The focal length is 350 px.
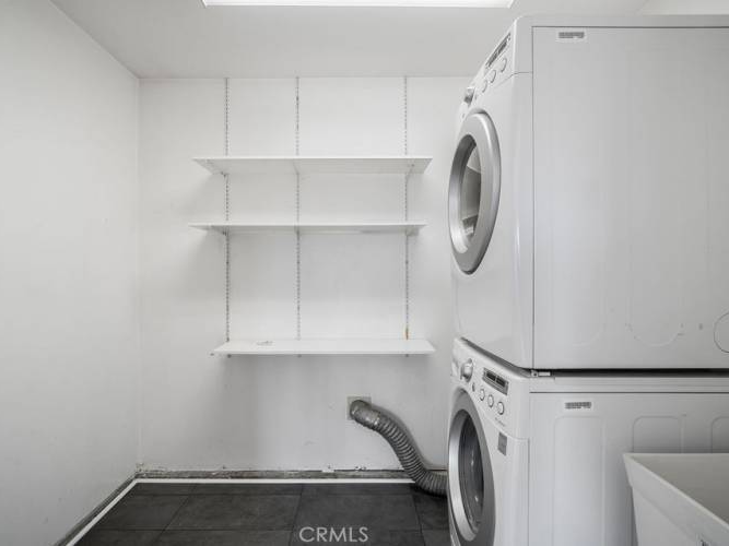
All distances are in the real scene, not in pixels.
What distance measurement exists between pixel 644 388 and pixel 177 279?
87.9 inches

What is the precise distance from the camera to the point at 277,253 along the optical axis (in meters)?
2.10

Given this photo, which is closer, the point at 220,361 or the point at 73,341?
the point at 73,341

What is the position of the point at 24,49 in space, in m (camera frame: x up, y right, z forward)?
(0.89, -1.35, 1.38)

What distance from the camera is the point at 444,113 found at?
6.82 feet

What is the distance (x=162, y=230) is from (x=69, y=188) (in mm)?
542

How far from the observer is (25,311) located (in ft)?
4.54

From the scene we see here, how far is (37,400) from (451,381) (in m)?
1.70

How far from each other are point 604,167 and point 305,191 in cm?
154

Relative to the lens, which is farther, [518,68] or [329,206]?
[329,206]

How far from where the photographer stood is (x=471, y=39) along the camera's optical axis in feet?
5.66

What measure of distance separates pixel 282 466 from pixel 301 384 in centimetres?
49

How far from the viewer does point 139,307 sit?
2096 millimetres

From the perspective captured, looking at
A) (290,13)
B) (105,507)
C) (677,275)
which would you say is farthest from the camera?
(105,507)

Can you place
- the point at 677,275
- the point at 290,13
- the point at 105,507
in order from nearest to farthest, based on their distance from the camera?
the point at 677,275 → the point at 290,13 → the point at 105,507

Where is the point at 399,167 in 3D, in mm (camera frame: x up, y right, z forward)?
(598, 199, 1962)

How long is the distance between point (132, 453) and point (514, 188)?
244cm

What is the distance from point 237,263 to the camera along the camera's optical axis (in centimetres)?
210

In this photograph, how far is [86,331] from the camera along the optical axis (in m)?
1.70

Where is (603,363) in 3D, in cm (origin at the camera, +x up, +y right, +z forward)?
(-24, 64, 93)

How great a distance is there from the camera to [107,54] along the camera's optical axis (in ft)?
6.04

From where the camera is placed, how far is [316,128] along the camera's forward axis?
209 centimetres

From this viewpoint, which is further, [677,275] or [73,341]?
[73,341]
